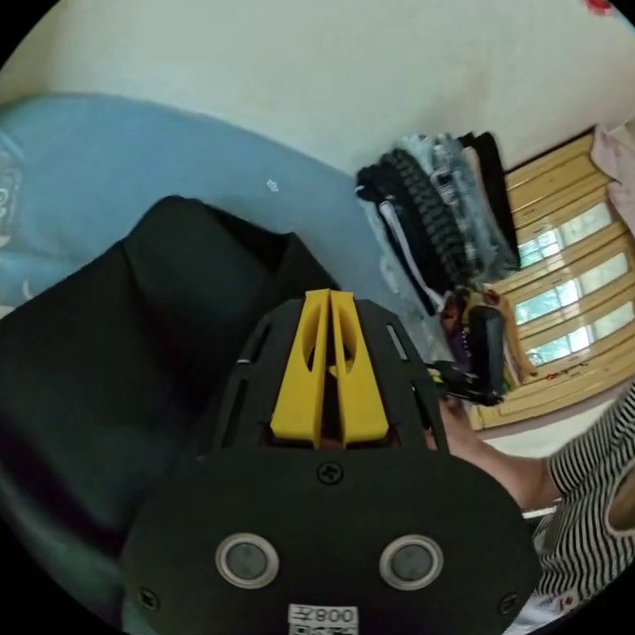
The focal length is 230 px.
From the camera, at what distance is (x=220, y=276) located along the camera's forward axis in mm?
192

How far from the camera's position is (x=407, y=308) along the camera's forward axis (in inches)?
27.08

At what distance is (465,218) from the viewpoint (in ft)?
1.69

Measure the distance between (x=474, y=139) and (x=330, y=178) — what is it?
0.47 m

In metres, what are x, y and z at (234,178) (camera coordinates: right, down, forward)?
(-0.144, -0.232, 0.331)

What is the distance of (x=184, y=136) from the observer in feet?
0.89

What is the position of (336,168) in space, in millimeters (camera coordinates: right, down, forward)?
(58, -493, 657)

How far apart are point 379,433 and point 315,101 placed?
60.5 centimetres

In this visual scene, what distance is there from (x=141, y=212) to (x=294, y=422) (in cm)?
28.4

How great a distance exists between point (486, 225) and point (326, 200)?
44.8cm

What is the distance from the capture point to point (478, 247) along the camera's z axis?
1.722 ft

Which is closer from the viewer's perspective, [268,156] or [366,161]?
[268,156]

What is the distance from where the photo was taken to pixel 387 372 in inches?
3.13

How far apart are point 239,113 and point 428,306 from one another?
2.450 feet

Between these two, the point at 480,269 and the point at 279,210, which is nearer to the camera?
the point at 279,210

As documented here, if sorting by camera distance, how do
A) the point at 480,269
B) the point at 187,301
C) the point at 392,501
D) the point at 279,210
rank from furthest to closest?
the point at 480,269
the point at 279,210
the point at 187,301
the point at 392,501

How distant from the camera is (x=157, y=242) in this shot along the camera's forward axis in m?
0.16

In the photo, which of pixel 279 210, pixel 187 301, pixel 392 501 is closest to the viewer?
pixel 392 501

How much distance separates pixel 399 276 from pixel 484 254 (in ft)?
0.90

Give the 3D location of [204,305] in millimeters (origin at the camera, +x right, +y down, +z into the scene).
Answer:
(-93, -9, 177)

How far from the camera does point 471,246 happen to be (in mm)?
537

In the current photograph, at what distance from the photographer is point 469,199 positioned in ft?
1.60

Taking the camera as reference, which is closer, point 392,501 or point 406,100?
point 392,501
